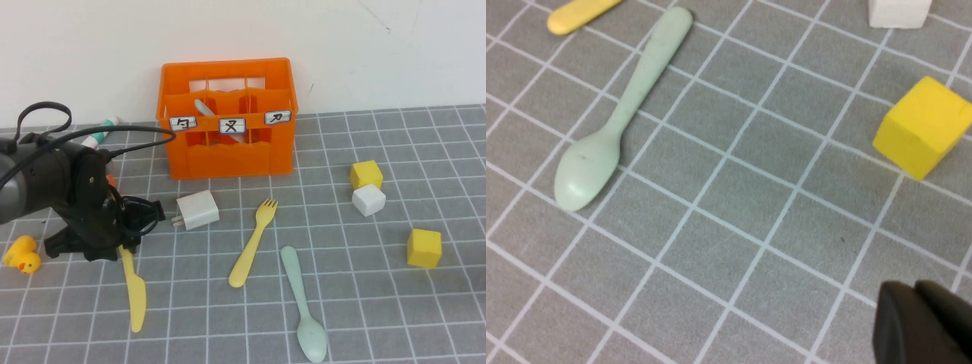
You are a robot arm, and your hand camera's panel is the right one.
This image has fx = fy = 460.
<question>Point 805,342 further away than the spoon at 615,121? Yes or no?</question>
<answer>no</answer>
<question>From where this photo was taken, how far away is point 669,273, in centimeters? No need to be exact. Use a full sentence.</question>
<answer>Along the camera's viewing axis, point 669,273 is 26 cm out.</answer>
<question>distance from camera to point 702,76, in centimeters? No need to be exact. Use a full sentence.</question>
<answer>Measured from the camera, point 702,76 is 31 cm away.</answer>
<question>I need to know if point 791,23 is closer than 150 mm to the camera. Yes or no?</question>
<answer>no</answer>
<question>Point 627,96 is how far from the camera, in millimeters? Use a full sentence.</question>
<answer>The distance from the camera to point 627,96 is 300 mm.</answer>
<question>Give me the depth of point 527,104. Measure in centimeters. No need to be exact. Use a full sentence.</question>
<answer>Point 527,104 appears at a camera distance of 31 cm.</answer>
